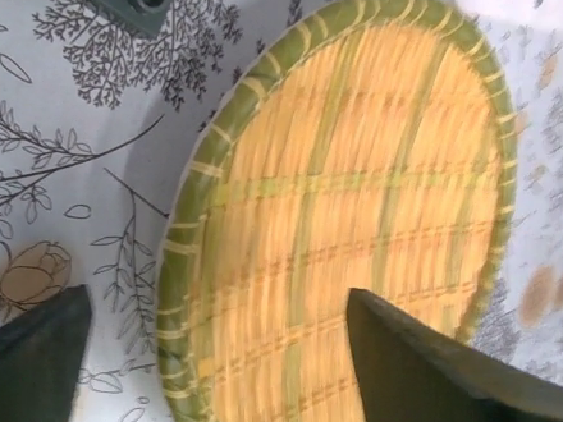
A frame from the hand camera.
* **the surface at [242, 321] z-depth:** 17.3 centimeters.
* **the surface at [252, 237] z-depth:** 16.7 centimeters.
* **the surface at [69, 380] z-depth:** 12.9 centimeters.
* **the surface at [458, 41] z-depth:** 19.9 centimeters.
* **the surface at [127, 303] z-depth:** 15.6 centimeters.
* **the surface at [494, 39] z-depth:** 25.5 centimeters.
